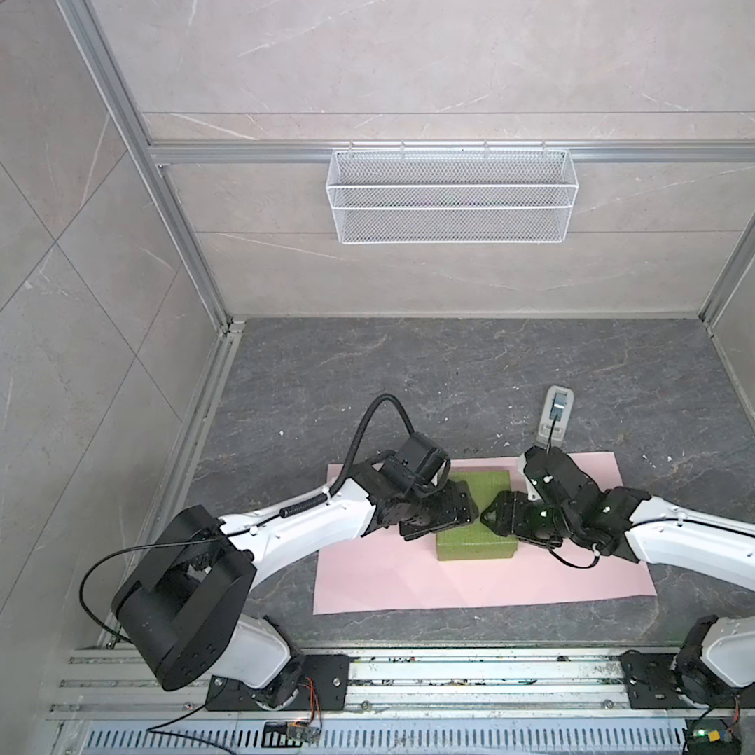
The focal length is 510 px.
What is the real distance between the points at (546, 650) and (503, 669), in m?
0.07
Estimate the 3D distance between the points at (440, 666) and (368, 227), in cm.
76.3
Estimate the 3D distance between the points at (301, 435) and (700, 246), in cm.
93.9
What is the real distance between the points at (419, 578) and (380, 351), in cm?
50.8
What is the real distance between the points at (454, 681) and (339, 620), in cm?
20.0
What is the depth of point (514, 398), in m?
1.08
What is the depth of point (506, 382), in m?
1.11
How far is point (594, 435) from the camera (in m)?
1.02
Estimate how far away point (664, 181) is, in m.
0.99
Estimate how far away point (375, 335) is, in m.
1.19
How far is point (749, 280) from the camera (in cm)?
114.8
